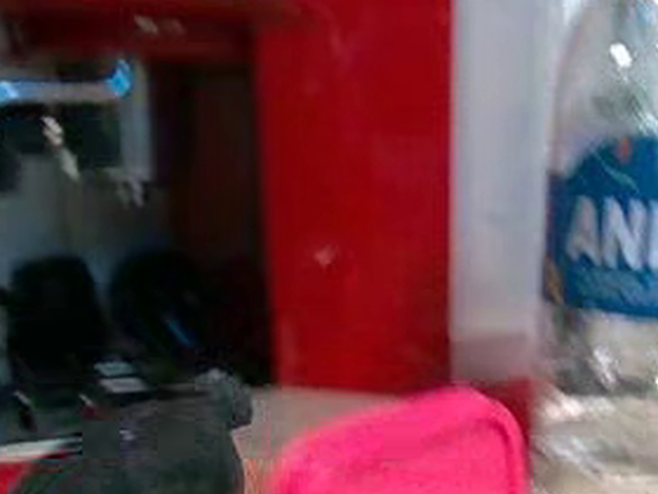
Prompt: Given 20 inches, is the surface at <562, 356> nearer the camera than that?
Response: Yes.

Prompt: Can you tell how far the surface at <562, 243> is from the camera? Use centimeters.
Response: 23.5

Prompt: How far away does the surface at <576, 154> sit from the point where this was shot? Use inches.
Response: 9.1

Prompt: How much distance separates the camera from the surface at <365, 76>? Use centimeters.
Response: 31.7

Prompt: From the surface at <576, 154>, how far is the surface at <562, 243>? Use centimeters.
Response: 2.3

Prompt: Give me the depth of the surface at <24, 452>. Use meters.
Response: 0.302

